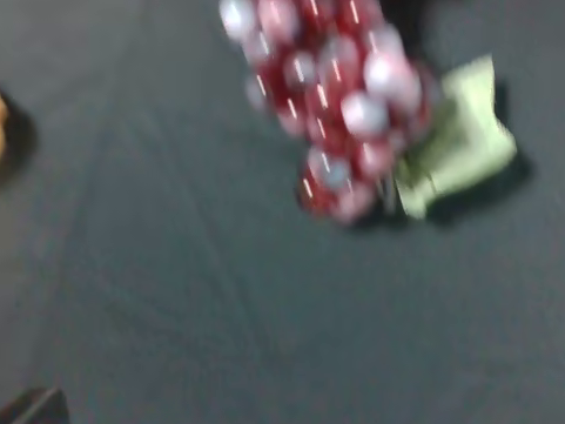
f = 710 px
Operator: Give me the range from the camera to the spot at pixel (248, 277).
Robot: 378 millimetres
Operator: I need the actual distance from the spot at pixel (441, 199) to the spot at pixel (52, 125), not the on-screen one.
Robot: 210 millimetres
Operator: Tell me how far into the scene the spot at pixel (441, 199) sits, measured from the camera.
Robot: 365 millimetres
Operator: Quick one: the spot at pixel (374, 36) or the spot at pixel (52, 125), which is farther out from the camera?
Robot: the spot at pixel (52, 125)
